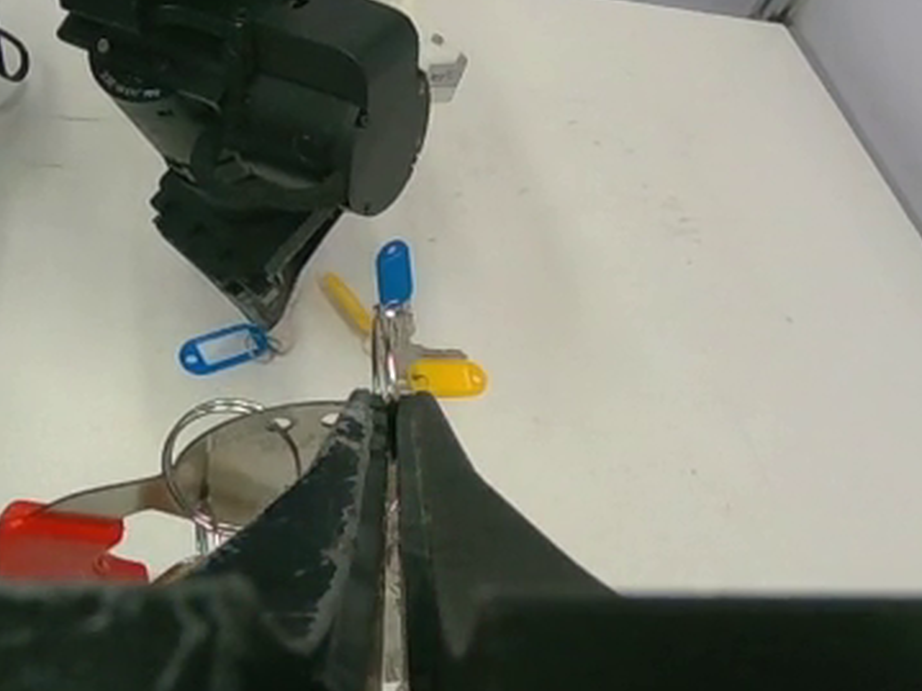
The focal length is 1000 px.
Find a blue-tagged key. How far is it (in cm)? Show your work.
Position in the image: (237, 345)
Edge pixels: (180, 364), (265, 335)
Apparent size = √((265 - 180)² + (364 - 335)²) = 90 px
Physical size ≈ 4.8 cm
Depth = focal length · physical size / apparent size = 1000 · 4.8 / 90 = 53.3 cm
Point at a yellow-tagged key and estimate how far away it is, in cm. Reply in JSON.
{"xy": [448, 376], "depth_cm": 55.7}
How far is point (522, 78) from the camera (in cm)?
76.3
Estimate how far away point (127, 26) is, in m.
0.33
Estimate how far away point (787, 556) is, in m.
0.56
